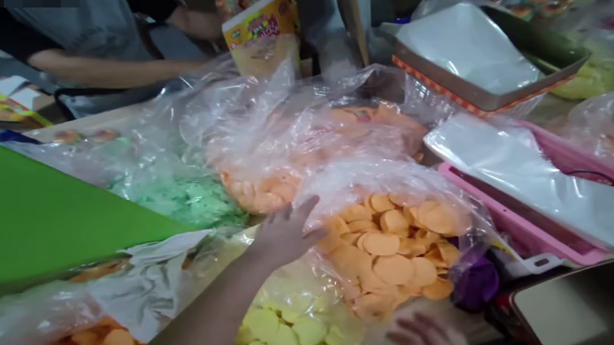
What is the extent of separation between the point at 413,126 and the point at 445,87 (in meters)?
0.11

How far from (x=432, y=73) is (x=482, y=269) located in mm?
463

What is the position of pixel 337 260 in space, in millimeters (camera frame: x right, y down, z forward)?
(47, 180, 432)

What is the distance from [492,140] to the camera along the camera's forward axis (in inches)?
18.71

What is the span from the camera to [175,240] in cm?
47.5

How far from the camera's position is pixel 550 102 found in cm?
70.1

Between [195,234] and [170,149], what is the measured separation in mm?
298

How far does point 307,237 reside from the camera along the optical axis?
0.41 metres

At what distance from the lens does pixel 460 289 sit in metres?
0.43

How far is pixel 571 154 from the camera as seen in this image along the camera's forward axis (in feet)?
1.45

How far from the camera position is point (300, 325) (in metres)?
0.44

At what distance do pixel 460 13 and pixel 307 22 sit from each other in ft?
1.97

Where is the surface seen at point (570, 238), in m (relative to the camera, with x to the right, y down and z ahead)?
(0.376, 0.122, 0.351)

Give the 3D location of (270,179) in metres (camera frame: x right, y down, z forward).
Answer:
(-0.068, 0.021, 0.617)

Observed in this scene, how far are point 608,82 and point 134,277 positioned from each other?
3.749 ft

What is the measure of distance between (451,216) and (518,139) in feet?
0.72

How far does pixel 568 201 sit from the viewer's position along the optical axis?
376mm

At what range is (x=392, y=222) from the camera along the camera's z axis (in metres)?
0.46
